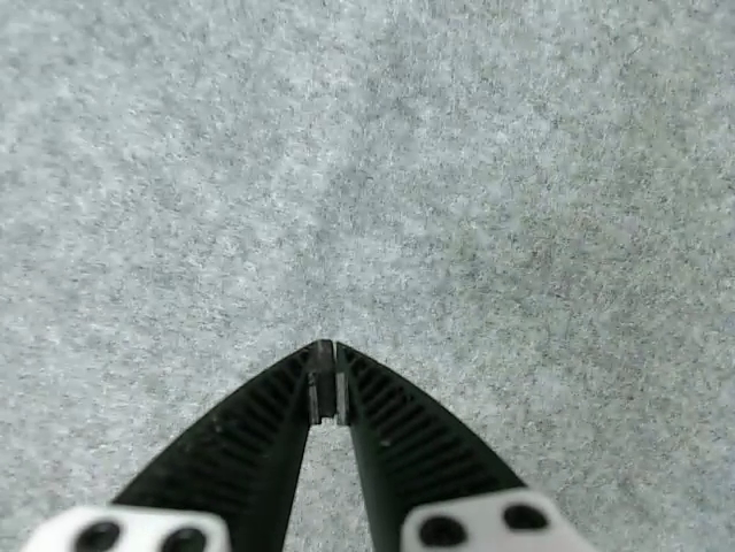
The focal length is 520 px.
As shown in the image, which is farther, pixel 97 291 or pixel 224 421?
pixel 97 291

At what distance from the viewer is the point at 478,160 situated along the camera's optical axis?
8.03 inches

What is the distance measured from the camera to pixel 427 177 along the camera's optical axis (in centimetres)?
20.3

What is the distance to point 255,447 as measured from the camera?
0.093 m

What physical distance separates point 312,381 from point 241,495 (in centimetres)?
3.8

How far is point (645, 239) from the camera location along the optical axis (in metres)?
0.213

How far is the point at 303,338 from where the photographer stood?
20.6 centimetres

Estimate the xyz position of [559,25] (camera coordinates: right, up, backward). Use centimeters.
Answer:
(7.9, 9.3, -20.1)

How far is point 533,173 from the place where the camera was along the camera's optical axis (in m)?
0.207

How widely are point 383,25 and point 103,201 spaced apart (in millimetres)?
123

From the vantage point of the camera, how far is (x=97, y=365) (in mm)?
203

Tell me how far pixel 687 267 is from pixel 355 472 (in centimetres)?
15.9

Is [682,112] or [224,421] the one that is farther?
[682,112]

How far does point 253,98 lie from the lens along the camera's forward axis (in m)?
0.196

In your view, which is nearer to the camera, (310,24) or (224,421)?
(224,421)

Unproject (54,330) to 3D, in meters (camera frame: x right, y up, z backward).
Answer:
(-0.115, -0.023, -0.201)

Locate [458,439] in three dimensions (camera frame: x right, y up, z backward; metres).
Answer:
(0.019, -0.030, -0.094)

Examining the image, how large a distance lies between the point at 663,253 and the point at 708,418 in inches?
2.81

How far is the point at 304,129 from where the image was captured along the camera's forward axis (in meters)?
0.198

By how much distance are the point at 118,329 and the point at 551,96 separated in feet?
0.624

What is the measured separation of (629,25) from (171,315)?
21.0cm
